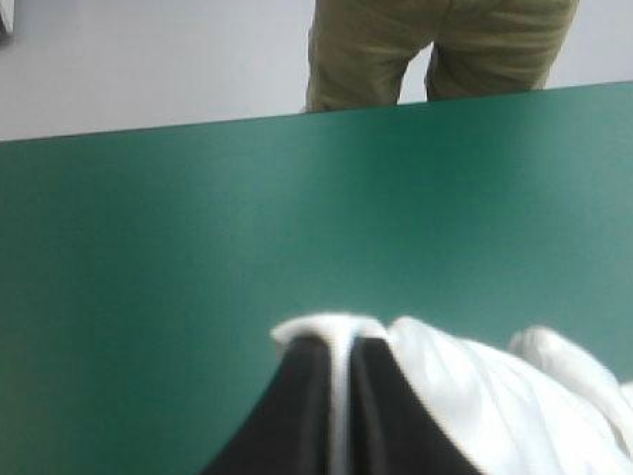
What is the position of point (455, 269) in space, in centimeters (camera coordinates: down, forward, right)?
(2.8, 60.4, 12.1)

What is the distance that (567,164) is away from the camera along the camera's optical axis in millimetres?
688

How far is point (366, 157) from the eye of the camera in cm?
69.2

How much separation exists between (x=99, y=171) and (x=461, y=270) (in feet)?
1.16

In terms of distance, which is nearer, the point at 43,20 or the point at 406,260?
the point at 406,260

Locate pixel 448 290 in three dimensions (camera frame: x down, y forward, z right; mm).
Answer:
(45, 590, 112)

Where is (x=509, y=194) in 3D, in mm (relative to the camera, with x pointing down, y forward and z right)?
(-41, 662, 185)

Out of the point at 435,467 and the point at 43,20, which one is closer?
the point at 435,467

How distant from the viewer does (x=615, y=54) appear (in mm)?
2037

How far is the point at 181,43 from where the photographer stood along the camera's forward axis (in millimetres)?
2180

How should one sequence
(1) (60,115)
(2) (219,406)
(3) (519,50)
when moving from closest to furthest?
1. (2) (219,406)
2. (3) (519,50)
3. (1) (60,115)

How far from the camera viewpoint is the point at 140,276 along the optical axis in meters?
0.60

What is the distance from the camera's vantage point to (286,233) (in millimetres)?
629

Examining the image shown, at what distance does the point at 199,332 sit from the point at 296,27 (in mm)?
1846

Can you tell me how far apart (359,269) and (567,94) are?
1.110 ft

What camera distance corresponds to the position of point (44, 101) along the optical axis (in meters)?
2.00

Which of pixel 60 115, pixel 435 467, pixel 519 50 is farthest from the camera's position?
pixel 60 115

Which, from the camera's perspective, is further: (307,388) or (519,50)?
(519,50)

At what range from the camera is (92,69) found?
209.2cm

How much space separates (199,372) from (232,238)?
0.13m

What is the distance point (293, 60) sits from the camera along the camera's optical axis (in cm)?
213.4

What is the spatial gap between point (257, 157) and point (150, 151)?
10.6 cm

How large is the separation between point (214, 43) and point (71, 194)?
1.63 m
